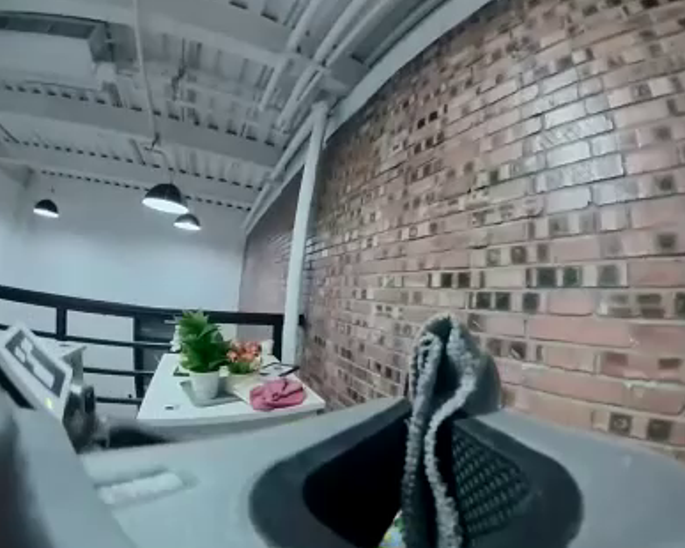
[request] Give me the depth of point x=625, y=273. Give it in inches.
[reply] That's 12.7 inches.
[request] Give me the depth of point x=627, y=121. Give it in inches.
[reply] That's 12.1 inches.
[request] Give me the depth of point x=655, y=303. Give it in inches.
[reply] That's 10.5 inches.
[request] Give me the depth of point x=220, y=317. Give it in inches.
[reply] That's 65.7 inches.
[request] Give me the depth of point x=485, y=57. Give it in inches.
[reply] That's 27.1 inches.
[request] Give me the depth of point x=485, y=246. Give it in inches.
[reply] That's 25.6 inches.
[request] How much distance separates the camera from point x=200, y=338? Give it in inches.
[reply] 33.7 inches or so.
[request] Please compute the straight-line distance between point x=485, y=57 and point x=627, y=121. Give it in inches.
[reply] ~23.5 inches
